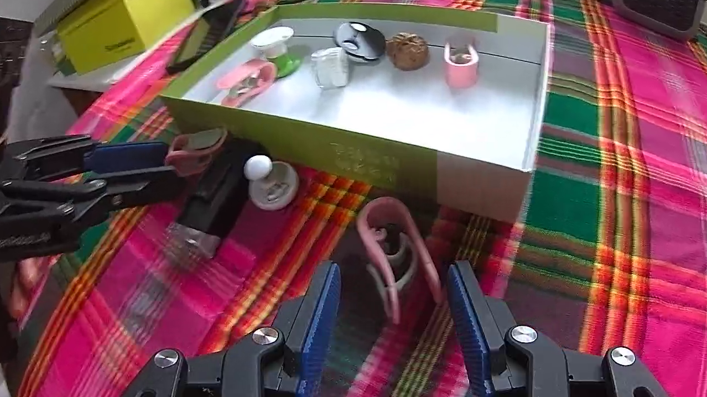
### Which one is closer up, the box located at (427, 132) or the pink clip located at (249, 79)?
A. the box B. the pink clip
A

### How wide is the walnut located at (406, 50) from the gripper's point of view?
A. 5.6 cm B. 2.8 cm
B

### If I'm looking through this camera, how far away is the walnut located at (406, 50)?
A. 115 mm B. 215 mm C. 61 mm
B

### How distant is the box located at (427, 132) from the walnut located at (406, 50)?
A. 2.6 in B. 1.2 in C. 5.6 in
A

